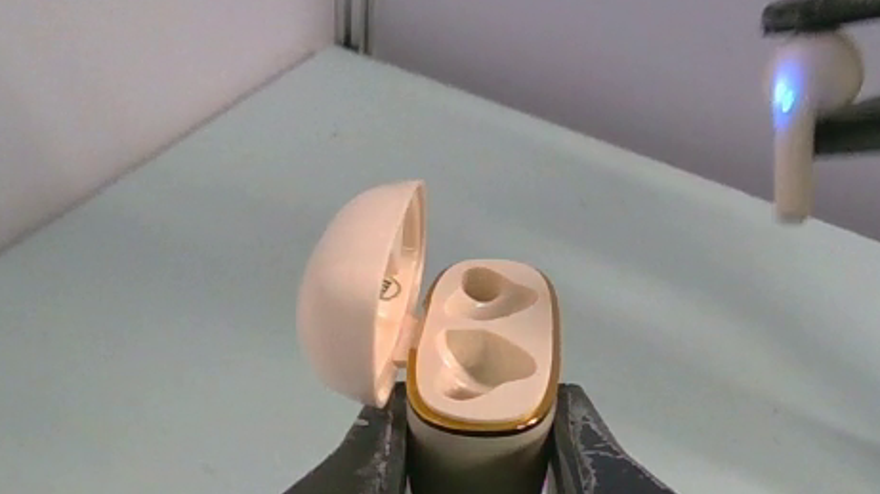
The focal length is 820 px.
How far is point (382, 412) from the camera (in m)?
0.120
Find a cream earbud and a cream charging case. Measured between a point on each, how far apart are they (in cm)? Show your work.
Cream earbud: at (817, 69), depth ≈ 13.4 cm
Cream charging case: at (474, 346), depth ≈ 13.0 cm
Gap in the image plane ≈ 7.2 cm
Depth gap = 13.4 − 13.0 = 0.4 cm
Straight-line distance = √(gap in the image plane² + depth gap²) = √(7.2² + 0.4²) = 7.2 cm
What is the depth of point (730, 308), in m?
0.628
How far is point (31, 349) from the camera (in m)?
0.511
